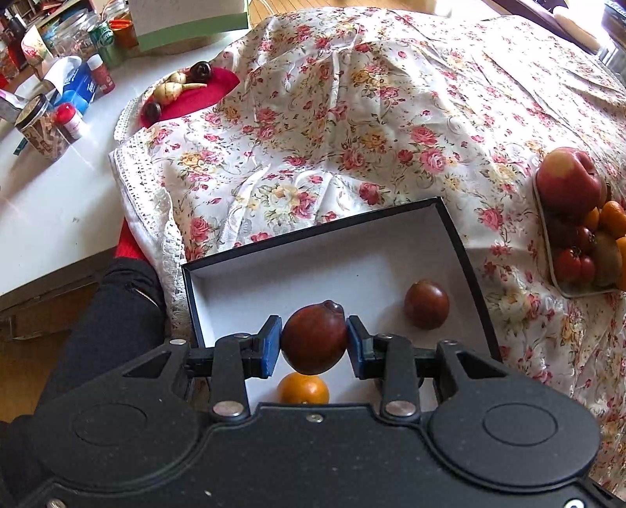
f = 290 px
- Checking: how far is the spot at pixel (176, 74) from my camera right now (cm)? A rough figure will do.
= 40
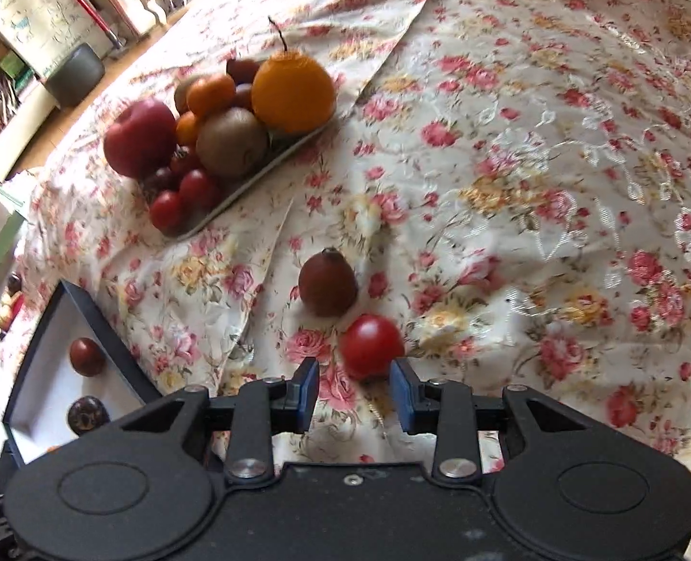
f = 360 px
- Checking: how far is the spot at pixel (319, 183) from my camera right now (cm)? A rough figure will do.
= 25
